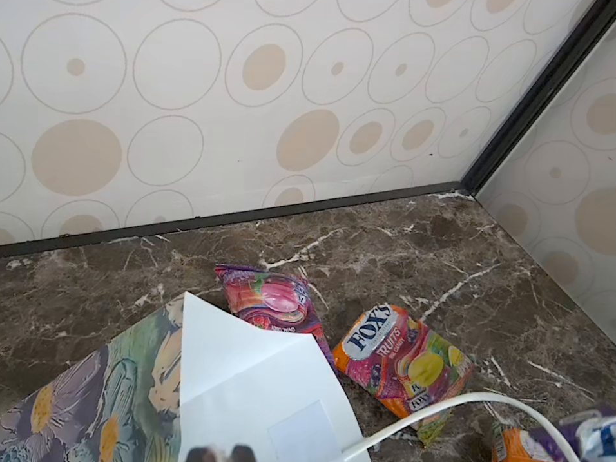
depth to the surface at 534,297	76.5 cm.
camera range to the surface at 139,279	51.0 cm.
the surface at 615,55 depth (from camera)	77.5 cm.
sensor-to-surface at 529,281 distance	78.7 cm.
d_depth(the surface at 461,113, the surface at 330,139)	11.8 cm.
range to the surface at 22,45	35.9 cm.
